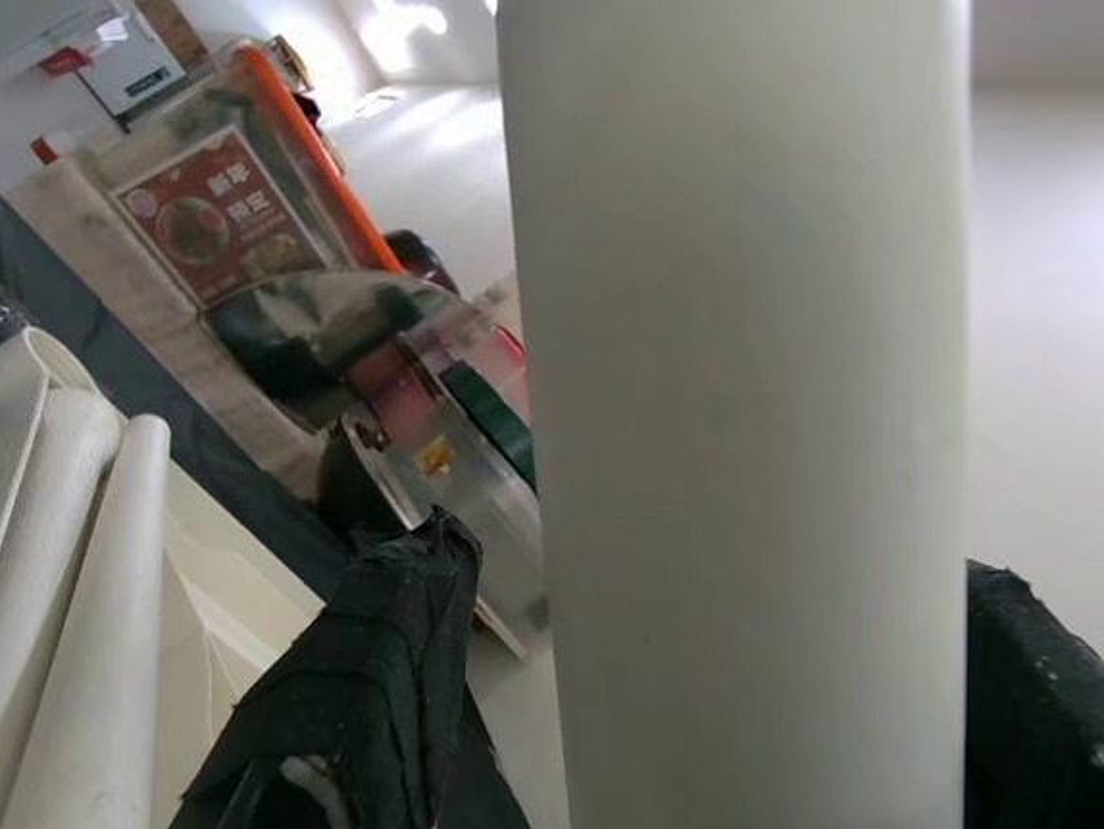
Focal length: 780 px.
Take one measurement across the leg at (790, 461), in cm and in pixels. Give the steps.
Actual size ≈ 3.7 cm
Endpoints: (537, 461), (962, 461)
Size in the image = 962 − 537 = 425 px
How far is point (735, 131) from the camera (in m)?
0.058
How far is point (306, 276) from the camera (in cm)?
116.3
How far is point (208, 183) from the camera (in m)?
1.079
